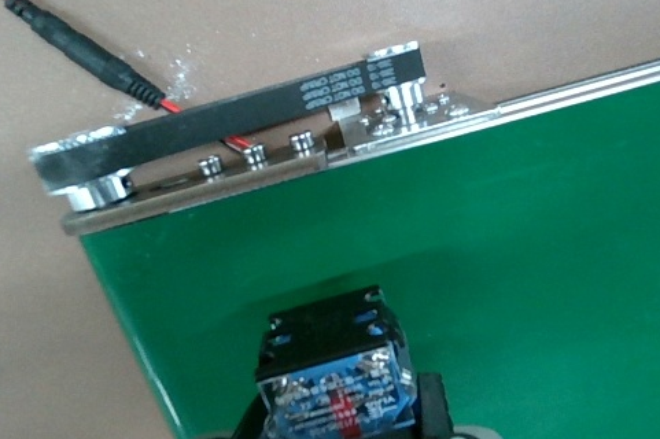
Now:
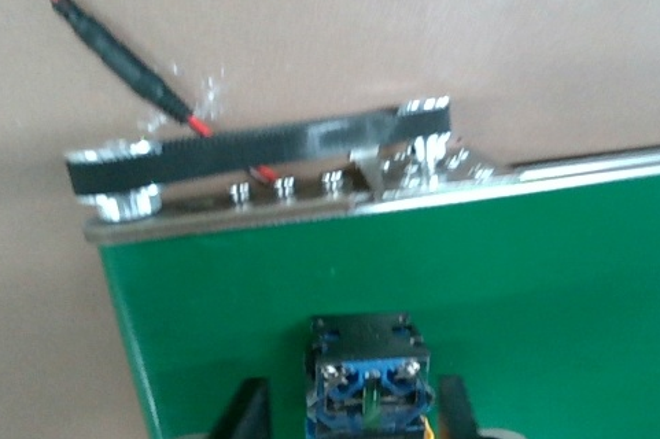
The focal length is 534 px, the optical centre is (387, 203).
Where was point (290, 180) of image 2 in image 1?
[259, 146]
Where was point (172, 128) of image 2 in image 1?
[147, 113]
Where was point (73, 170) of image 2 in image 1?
[39, 166]
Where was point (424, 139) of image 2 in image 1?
[398, 87]
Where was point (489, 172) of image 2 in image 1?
[465, 109]
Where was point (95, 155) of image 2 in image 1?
[56, 147]
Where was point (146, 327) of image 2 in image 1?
[139, 311]
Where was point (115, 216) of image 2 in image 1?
[90, 205]
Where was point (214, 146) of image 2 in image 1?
[175, 121]
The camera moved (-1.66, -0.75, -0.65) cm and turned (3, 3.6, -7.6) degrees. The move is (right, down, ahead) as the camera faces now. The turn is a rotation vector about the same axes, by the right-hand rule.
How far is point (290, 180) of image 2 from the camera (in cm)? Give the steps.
Same point in image 1: (259, 146)
Lens distortion: small
Corrected for the turn = (259, 146) rotated by (-3, -3.6, 7.6) degrees = (231, 155)
Parallax in x = 231 - 290 = -59 px
Pixels from centre = 231 - 387 = -156 px
Depth = (focal length * move right - pixels from centre * move ahead) / parallax = (534 * (-1.66) - (-156) * (-0.65)) / (-59) = (-886.44 - 101.4) / (-59) = -987.84 / (-59) = 16.7 cm
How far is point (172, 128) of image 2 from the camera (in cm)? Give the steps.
Same point in image 1: (147, 113)
Lens distortion: small
Corrected for the turn = (147, 113) rotated by (-3, -3.6, 7.6) degrees = (121, 105)
Parallax in x = 121 - 172 = -51 px
Pixels from centre = 121 - 387 = -266 px
Depth = (focal length * move right - pixels from centre * move ahead) / parallax = (534 * (-1.66) - (-266) * (-0.65)) / (-51) = (-886.44 - 172.9) / (-51) = -1059.34 / (-51) = 20.8 cm
